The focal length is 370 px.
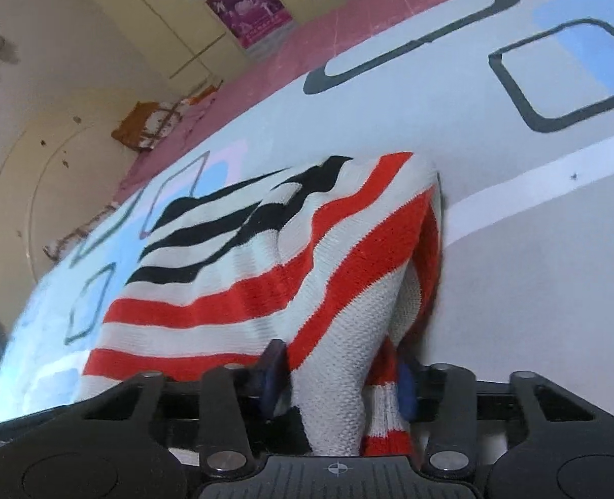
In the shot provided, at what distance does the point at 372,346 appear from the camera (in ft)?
0.357

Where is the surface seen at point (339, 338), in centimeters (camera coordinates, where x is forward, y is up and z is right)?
(11.0, -2.6, 1.0)

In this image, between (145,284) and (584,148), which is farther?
(145,284)

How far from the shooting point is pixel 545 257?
13.3cm

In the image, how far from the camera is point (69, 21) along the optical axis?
1692mm

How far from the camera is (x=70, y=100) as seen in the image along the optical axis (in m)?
1.603

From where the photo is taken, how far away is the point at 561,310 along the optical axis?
11.7 cm

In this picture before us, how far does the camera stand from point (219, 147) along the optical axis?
44.2 centimetres

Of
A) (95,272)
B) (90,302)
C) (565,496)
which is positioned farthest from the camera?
(95,272)

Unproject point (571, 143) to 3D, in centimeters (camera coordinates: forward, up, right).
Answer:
(15.1, 5.5, 13.1)

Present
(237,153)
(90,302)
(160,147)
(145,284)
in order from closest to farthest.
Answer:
1. (145,284)
2. (237,153)
3. (90,302)
4. (160,147)

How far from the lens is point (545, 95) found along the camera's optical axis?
0.585ft

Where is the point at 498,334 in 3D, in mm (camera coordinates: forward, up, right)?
(129, -32, 72)

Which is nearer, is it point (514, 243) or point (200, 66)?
point (514, 243)

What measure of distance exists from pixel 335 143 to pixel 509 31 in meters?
0.174

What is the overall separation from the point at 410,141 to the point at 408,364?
16.7 centimetres

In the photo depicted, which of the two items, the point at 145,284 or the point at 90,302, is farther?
the point at 90,302

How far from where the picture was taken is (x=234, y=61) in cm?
231.3

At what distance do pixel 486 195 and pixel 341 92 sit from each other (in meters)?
0.209

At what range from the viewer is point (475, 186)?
0.581 feet

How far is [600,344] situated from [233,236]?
17.5cm

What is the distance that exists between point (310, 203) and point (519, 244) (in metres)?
0.095

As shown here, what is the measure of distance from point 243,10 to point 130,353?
2466 millimetres
